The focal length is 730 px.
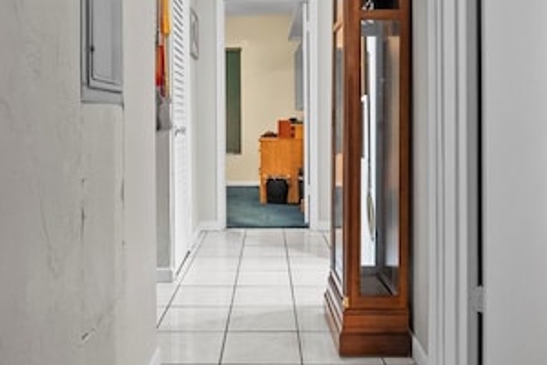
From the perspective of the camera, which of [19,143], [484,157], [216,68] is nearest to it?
[19,143]

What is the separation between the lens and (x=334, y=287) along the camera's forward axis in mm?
3316

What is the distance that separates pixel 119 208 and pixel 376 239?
4.37 feet

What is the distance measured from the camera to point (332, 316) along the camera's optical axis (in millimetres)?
3214

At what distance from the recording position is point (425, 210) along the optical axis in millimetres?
2603

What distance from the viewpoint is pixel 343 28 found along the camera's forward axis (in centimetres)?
291

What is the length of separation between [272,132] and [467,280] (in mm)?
8013

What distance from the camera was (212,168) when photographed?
6.25m

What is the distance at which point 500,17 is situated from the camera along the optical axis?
239 cm

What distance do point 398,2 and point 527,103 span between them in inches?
28.9

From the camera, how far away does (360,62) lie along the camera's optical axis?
294 cm

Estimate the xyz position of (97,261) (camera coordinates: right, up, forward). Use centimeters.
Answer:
(-43, -19, 177)

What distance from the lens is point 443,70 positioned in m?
2.45

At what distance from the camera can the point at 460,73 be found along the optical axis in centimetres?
244

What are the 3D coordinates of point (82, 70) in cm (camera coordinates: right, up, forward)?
(-44, 26, 165)

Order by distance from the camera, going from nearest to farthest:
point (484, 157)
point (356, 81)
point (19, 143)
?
point (19, 143), point (484, 157), point (356, 81)

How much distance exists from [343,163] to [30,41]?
1.91 meters

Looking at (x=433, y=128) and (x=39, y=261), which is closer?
(x=39, y=261)

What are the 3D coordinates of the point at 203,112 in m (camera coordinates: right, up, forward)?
(-0.60, 0.60, 6.16)

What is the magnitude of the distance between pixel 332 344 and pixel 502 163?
112 centimetres

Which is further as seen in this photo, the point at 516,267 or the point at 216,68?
the point at 216,68

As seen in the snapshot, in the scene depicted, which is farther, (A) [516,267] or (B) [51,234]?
(A) [516,267]

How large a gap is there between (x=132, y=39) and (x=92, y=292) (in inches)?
35.0
